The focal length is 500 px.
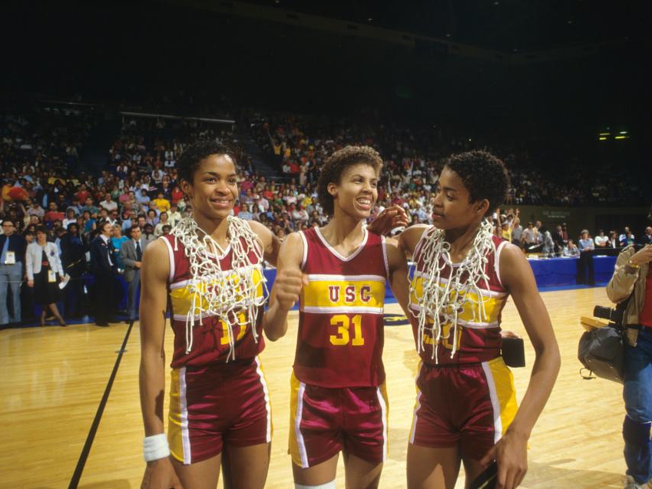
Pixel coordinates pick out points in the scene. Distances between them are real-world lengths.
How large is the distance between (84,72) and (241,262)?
60.9 feet

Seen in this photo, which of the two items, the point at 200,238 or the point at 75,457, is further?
the point at 75,457

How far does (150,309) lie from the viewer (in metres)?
1.93

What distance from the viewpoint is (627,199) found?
2040 cm

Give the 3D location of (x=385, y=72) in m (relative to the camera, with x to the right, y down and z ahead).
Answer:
(2.66, -7.72, 22.27)

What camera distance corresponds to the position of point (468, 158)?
197 cm

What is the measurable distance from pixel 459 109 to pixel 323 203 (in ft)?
77.5

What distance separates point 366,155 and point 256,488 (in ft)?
4.81

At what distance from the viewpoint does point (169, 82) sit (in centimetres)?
1892

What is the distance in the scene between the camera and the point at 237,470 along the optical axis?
200 cm

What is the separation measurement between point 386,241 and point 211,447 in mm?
1115

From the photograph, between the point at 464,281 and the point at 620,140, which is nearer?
the point at 464,281

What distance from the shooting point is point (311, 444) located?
6.31ft

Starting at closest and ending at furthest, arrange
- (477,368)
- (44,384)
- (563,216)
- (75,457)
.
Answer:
1. (477,368)
2. (75,457)
3. (44,384)
4. (563,216)

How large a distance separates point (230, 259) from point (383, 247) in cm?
67

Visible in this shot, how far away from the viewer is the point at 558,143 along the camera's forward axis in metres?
23.9

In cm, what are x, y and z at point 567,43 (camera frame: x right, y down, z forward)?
(1130, -939, 2289)

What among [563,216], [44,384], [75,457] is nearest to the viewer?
[75,457]

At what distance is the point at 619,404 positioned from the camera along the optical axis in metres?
4.55

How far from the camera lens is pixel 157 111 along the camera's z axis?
16.8 m

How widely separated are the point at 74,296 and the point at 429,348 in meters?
8.30

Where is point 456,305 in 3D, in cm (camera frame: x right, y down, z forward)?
(50, 23, 189)
